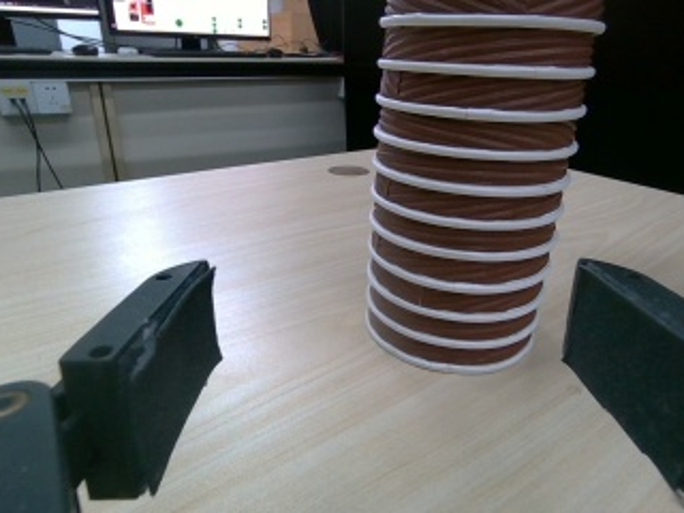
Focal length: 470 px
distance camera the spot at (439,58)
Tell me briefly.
167 mm.
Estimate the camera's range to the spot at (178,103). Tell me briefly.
It's about 1526 mm away.
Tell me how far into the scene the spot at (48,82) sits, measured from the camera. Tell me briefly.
It's roughly 1289 mm from the lens.
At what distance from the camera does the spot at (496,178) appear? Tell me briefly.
Maybe 175 mm.
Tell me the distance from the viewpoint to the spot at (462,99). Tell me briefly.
It's roughly 167 mm from the lens.
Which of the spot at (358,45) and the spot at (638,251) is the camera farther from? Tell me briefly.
I'd go with the spot at (358,45).
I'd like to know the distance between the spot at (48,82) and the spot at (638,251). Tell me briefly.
Around 1485 mm.
